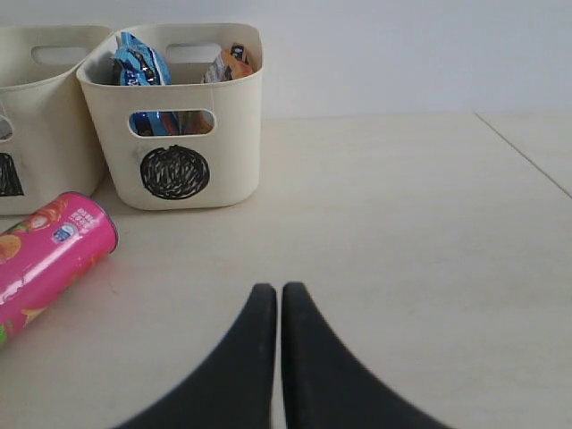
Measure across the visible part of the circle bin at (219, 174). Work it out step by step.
Actual size ≈ 15.7 cm
Opposite edges: (93, 118), (260, 115)
Size in the image = √((260 − 93)² + (118 − 115)²) = 167 px
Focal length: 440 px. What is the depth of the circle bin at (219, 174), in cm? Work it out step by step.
Depth = focal length × actual size ÷ size in the image = 440 × 15.7 ÷ 167 = 41.4 cm
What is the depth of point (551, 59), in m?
0.662
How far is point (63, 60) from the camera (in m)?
0.597
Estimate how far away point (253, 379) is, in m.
0.072
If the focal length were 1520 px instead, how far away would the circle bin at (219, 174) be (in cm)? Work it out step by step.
Depth = focal length × actual size ÷ size in the image = 1520 × 15.7 ÷ 167 = 142.9 cm
